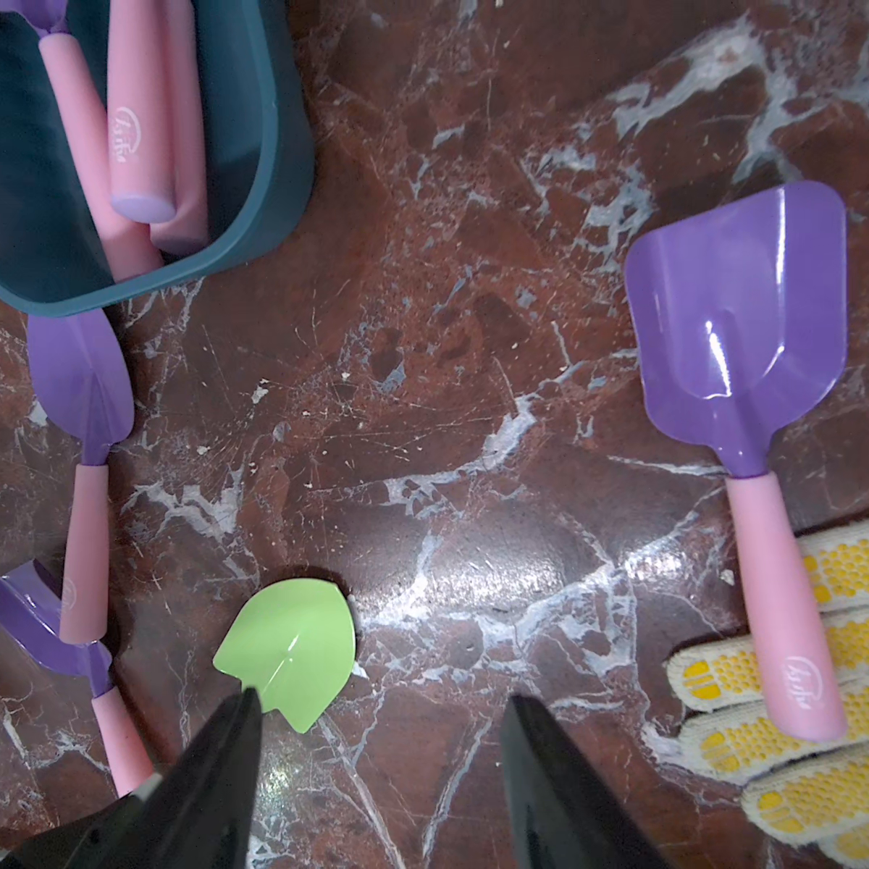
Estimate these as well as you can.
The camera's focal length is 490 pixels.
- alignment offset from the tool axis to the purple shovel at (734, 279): 13.3 centimetres to the right and 5.5 centimetres up
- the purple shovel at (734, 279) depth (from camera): 18.4 centimetres
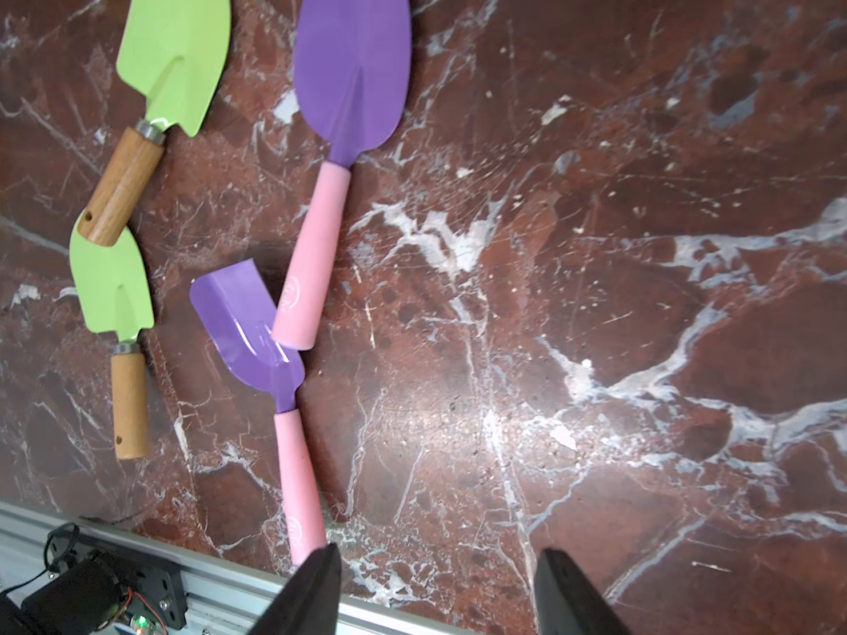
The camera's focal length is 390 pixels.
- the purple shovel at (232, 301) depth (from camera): 26.1 centimetres
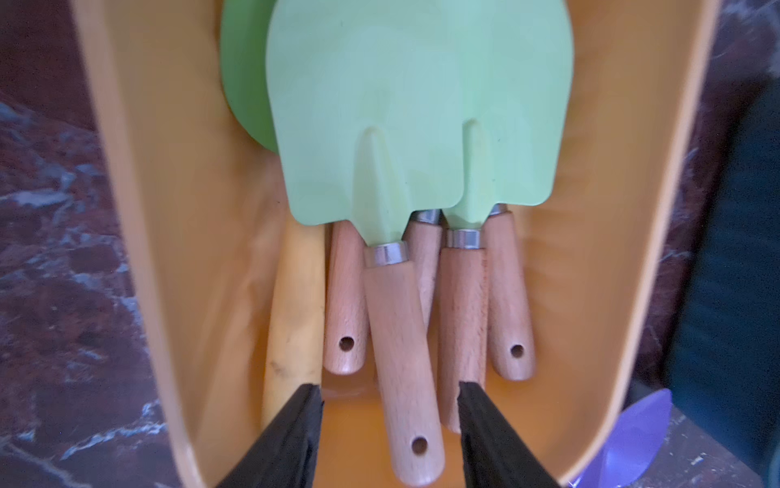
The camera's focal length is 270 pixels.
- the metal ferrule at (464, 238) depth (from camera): 12.3 centimetres
